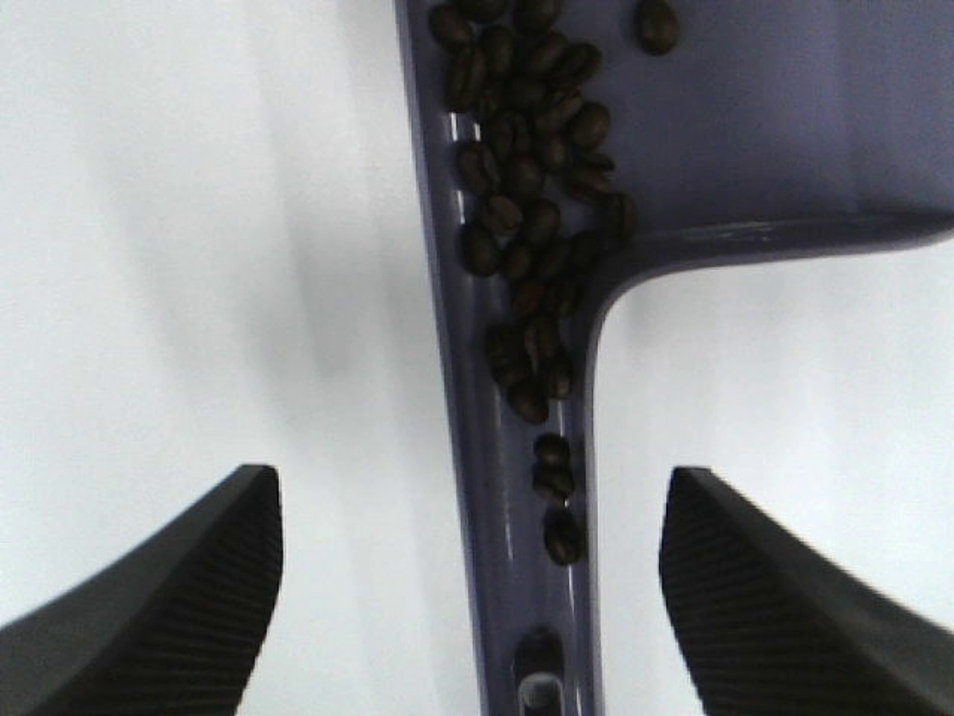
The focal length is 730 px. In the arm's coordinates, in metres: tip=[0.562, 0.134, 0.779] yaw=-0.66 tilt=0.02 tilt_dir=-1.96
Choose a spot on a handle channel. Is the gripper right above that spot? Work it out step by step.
Handle channel: at (507, 494)
Going straight down, the gripper lands at: (469, 382)
Gap right in the image ~ 0.010 m
Gap up in the image ~ -0.029 m
Image right, in the arm's axes = (cos(yaw), sin(yaw)) = (cos(-0.66), sin(-0.66)) = (0.790, -0.613)
Image up, in the arm's axes = (-sin(yaw), cos(yaw)) = (0.613, 0.790)
Move = gap right * image right + gap up * image up = 0.010 * (0.790, -0.613) + (-0.029) * (0.613, 0.790) = (-0.010, -0.029) m
New position = tip + move = (0.562, 0.134) + (-0.010, -0.029) = (0.552, 0.105) m
Length of the move = sqrt((-0.010)**2 + (-0.029)**2) = 0.031 m
Lined up (within 0.02 m)? 0.031 >= 0.02, so no
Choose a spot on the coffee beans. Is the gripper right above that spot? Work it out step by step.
Coffee beans: at (522, 196)
Going straight down, the gripper lands at: (469, 382)
Gap right in the image ~ 0.010 m
Gap up in the image ~ 0.042 m
Image right, in the arm's axes = (cos(yaw), sin(yaw)) = (cos(-0.66), sin(-0.66)) = (0.790, -0.613)
Image up, in the arm's axes = (-sin(yaw), cos(yaw)) = (0.613, 0.790)
Move = gap right * image right + gap up * image up = 0.010 * (0.790, -0.613) + 0.042 * (0.613, 0.790) = (0.034, 0.027) m
New position = tip + move = (0.562, 0.134) + (0.034, 0.027) = (0.596, 0.161) m
Length of the move = sqrt(0.034**2 + 0.027**2) = 0.043 m
Lined up (within 0.02 m)? 0.043 >= 0.02, so no
